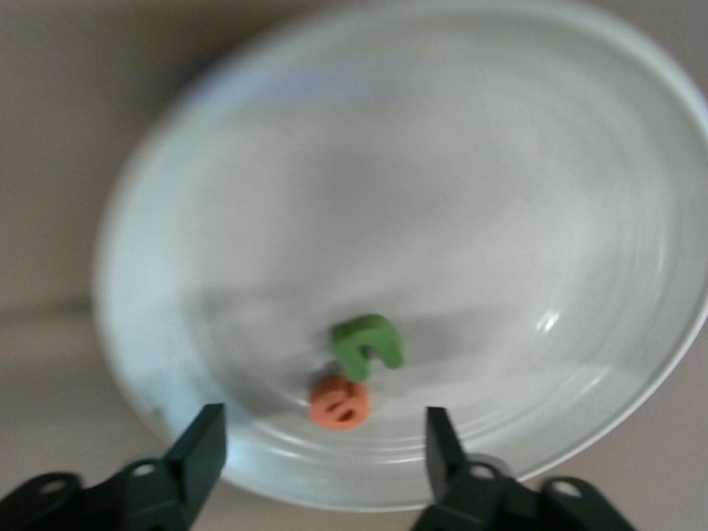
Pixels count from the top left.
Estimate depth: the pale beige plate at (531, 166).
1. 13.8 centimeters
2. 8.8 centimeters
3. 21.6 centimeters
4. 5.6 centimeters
1. 13.8 centimeters
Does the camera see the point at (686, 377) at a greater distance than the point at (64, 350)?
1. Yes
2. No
1. Yes
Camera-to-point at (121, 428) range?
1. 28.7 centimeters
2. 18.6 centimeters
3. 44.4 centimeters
2. 18.6 centimeters
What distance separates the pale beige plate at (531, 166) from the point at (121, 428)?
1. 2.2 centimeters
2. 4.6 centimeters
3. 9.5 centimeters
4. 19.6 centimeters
4. 19.6 centimeters
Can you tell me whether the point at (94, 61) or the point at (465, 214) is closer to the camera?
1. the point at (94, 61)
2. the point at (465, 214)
1. the point at (94, 61)
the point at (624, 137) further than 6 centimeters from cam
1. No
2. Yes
2. Yes
